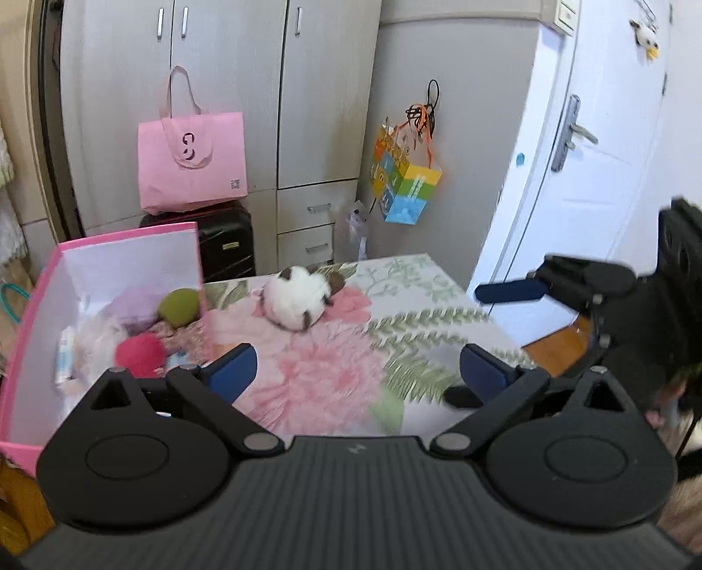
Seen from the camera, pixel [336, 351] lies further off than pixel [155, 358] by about 11.3 centimetres.
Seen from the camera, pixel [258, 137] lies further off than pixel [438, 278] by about 42.5 centimetres.
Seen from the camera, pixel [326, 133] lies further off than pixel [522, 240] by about 25.1 centimetres.
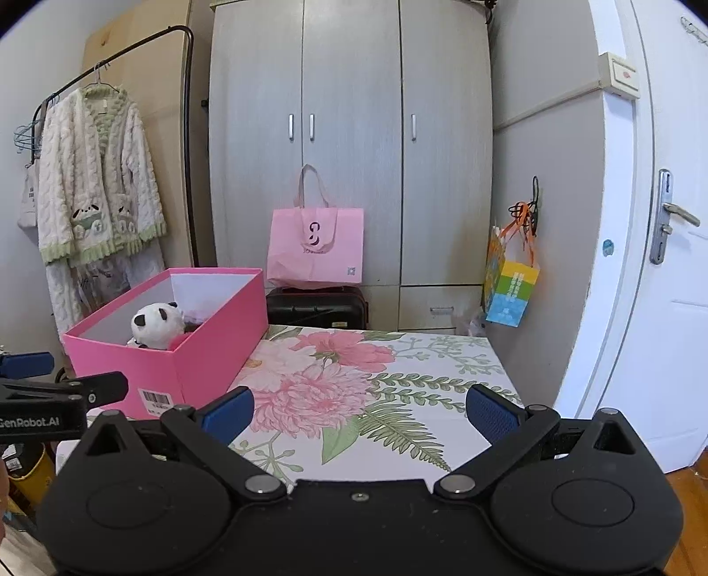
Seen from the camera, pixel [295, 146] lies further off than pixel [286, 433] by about 68.0 centimetres.
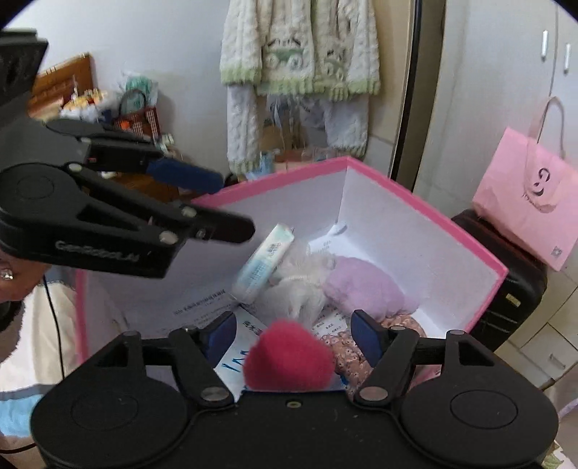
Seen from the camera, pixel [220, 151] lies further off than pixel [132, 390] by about 134.5 centimetres.
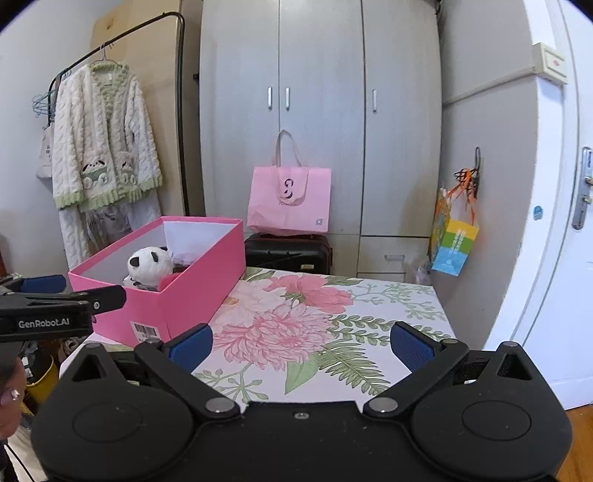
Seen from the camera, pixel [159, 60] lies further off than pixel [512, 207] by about 41.0 centimetres.
